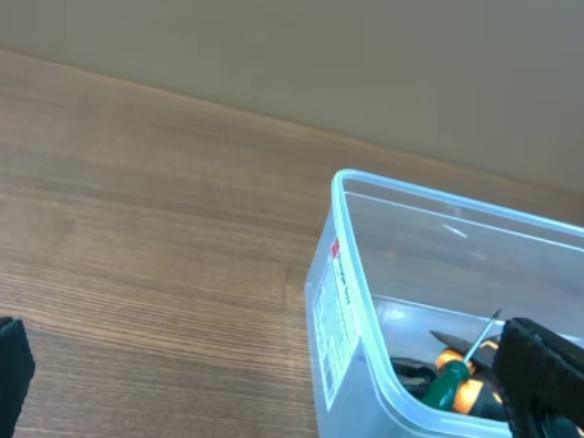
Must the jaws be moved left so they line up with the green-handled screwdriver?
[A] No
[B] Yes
[A]
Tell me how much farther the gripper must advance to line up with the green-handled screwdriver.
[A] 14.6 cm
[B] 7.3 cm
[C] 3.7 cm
[A]
